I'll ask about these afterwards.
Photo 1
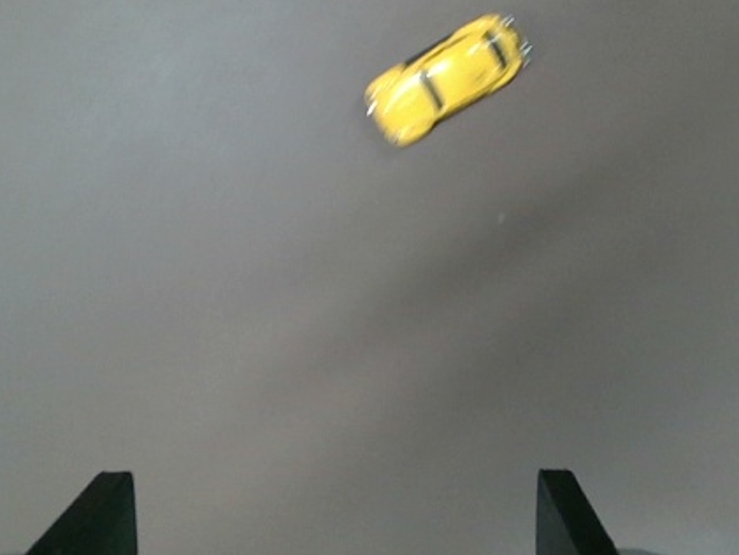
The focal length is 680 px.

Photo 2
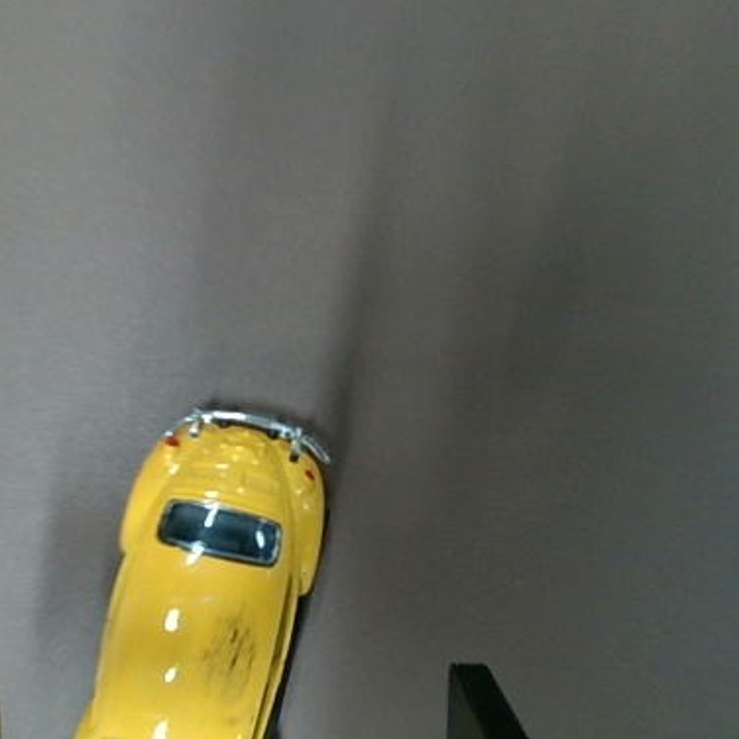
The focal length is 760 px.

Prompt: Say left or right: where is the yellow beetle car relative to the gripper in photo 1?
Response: right

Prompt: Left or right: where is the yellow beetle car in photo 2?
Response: left

